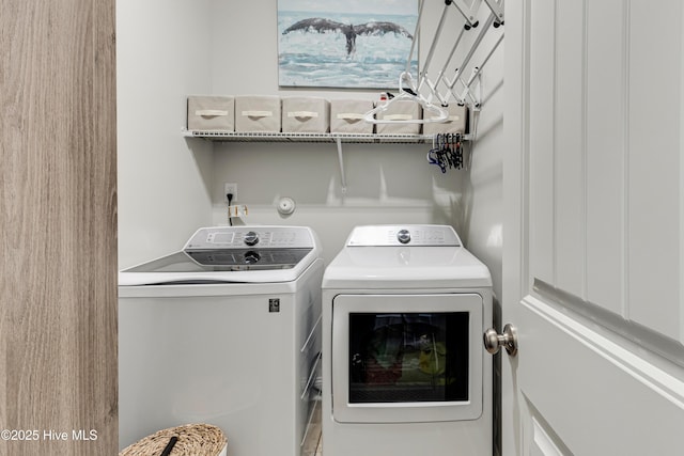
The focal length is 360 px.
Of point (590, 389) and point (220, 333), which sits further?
point (220, 333)

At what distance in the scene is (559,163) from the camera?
55cm

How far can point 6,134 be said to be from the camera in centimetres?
48

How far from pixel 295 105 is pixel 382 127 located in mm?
495

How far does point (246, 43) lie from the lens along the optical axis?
7.59ft

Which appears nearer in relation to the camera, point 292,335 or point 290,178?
point 292,335

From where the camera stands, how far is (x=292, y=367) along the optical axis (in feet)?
4.09

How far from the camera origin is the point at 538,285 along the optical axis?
0.65m

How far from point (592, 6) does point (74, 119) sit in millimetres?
754

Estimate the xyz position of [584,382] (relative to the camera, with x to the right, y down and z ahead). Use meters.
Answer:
(0.32, 0.21, 0.48)

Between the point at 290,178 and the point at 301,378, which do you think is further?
the point at 290,178

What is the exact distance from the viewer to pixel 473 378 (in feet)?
4.58

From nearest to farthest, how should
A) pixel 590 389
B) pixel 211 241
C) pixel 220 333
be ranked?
pixel 590 389 < pixel 220 333 < pixel 211 241

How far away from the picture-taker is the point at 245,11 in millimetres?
2305

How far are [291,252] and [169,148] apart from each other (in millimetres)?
816

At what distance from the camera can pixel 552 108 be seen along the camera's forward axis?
57cm

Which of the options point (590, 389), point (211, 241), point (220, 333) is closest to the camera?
point (590, 389)

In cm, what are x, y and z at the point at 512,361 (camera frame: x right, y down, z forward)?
(35, 27, 74)

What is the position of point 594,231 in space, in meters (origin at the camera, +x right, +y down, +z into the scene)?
(0.32, 0.00, 0.46)

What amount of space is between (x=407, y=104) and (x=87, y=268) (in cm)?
178

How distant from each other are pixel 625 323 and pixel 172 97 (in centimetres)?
205

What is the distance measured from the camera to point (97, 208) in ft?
2.04

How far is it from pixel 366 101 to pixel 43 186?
1720 mm
